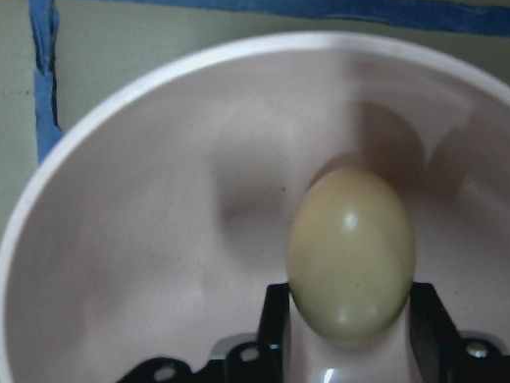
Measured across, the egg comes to 40 mm.
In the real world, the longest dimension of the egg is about 57 mm.
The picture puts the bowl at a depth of 149 mm.
